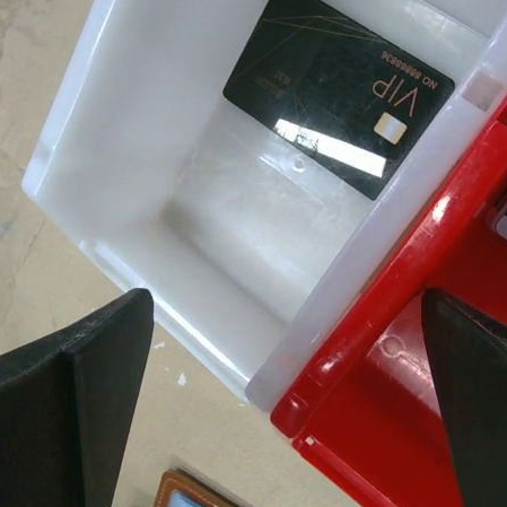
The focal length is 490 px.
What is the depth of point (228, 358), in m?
0.194
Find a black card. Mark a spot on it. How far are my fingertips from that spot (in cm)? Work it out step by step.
Where the fingertips would meet: at (286, 297), depth ≈ 15.0 cm
Black card: at (338, 87), depth ≈ 19.9 cm
Forward = object depth − fingertip depth = 19.9 − 15.0 = 4.9 cm
Right of the fingertips ≈ 2.1 cm
Down from the fingertips ≈ -8.0 cm
Straight-line distance = √(forward² + right² + down²) = √(4.9² + 2.1² + (-8.0)²) = 9.6 cm
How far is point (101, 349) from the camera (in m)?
0.108
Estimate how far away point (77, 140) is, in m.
0.189
